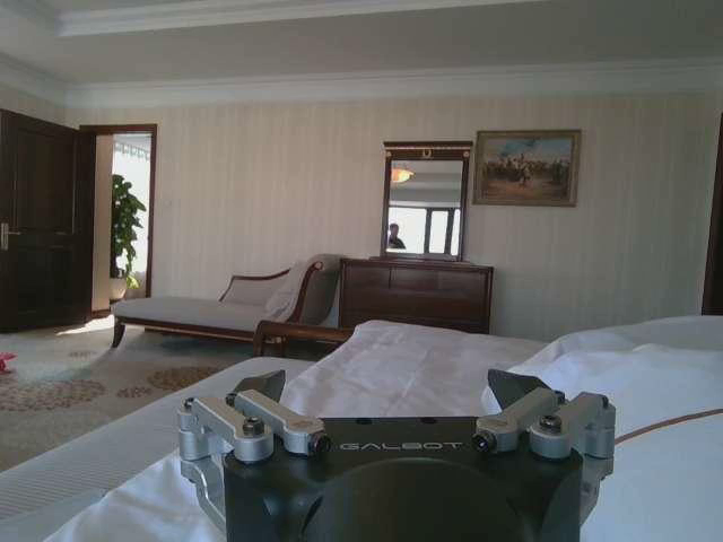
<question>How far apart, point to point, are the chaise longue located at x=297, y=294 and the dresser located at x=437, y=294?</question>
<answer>1.03 meters</answer>
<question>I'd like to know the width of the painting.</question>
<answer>0.78 meters</answer>
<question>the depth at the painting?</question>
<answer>3.56 meters</answer>
